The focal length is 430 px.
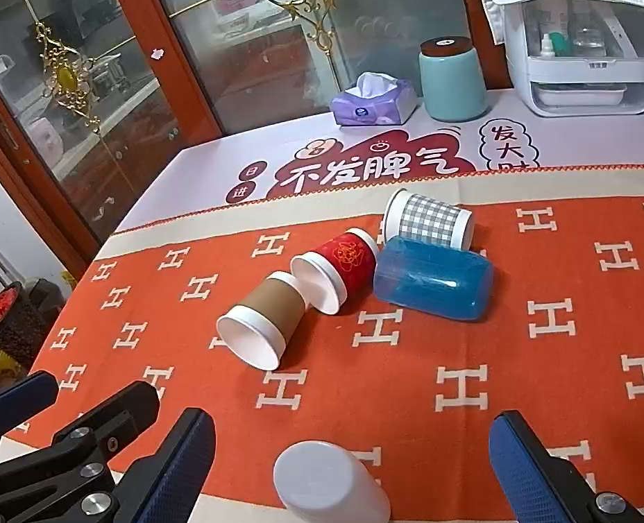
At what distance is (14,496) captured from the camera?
78 millimetres

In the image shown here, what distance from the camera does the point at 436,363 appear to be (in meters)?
0.380

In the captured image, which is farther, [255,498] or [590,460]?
[255,498]

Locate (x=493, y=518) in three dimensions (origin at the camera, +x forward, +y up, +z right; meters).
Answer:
(0.261, -0.193, 0.129)

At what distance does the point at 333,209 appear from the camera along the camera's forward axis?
614 mm

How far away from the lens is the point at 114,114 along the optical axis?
5.651ft

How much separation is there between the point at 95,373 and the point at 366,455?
1.338 ft

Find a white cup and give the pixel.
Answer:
[334, 490]

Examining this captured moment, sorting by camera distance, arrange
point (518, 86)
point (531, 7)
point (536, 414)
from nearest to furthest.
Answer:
point (536, 414) < point (531, 7) < point (518, 86)

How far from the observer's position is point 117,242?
0.784 m

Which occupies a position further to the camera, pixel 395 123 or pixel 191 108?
pixel 191 108

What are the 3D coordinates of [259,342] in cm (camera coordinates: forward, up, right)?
(42.4, -8.1, -6.3)

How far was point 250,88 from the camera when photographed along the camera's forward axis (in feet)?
3.080

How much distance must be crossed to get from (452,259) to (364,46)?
0.641 m

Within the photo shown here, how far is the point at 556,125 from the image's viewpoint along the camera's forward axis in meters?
0.619

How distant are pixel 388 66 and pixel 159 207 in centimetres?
57.0

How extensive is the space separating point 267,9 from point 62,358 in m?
0.778

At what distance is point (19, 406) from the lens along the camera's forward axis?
0.164m
